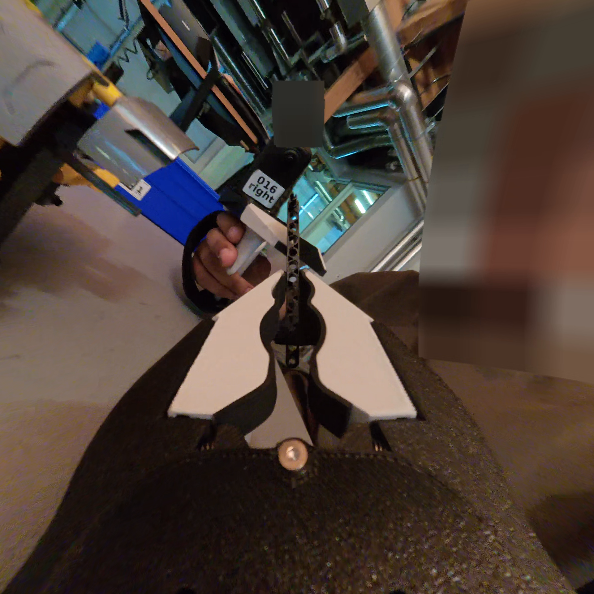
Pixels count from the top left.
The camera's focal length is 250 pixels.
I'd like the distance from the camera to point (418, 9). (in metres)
about 2.29 m
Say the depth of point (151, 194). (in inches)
about 16 in
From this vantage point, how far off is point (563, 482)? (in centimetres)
about 20 cm
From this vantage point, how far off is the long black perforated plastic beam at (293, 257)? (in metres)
about 0.14 m
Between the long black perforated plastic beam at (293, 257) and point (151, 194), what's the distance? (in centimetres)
about 37 cm
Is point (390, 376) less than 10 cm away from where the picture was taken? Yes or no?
yes
